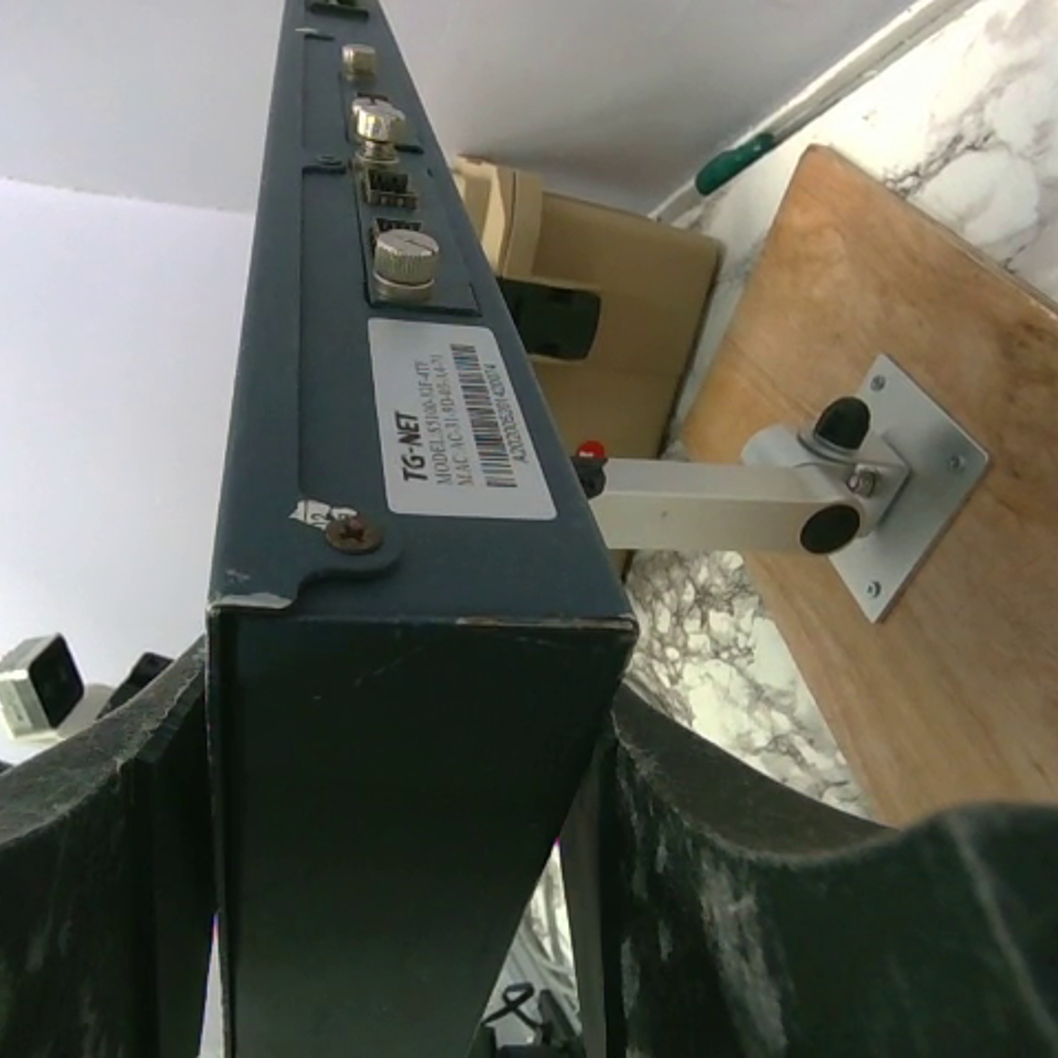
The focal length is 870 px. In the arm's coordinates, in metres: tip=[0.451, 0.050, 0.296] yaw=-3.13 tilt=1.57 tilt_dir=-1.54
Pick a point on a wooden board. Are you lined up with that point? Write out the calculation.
Wooden board: at (992, 688)
Going straight down, the gripper lands: right of the picture
Error right in the picture ≈ -0.125 m
Error up in the picture ≈ 0.093 m
Picture right, in the arm's axes = (cos(yaw), sin(yaw)) = (cos(-3.13), sin(-3.13)) = (-1.000, -0.012)
Picture up, in the arm's axes = (-sin(yaw), cos(yaw)) = (0.012, -1.000)
Move = error right × picture right + error up × picture up = -0.125 × (-1.000, -0.012) + 0.093 × (0.012, -1.000) = (0.126, -0.091) m
Goal = tip + move = (0.451, 0.050) + (0.126, -0.091) = (0.577, -0.041) m
Distance to move = √(0.126² + (-0.091)²) = 0.155 m
Lined up (within 0.02 m)? 0.155 ≥ 0.02, so no
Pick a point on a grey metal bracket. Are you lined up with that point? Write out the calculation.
Grey metal bracket: at (948, 463)
Going straight down, the gripper lands: right of the picture
Error right in the picture ≈ -0.092 m
Error up in the picture ≈ 0.189 m
Picture right, in the arm's axes = (cos(yaw), sin(yaw)) = (cos(-3.13), sin(-3.13)) = (-1.000, -0.012)
Picture up, in the arm's axes = (-sin(yaw), cos(yaw)) = (0.012, -1.000)
Move = error right × picture right + error up × picture up = -0.092 × (-1.000, -0.012) + 0.189 × (0.012, -1.000) = (0.094, -0.188) m
Goal = tip + move = (0.451, 0.050) + (0.094, -0.188) = (0.545, -0.138) m
Distance to move = √(0.094² + (-0.188)²) = 0.210 m
Lined up (within 0.02 m)? 0.210 ≥ 0.02, so no
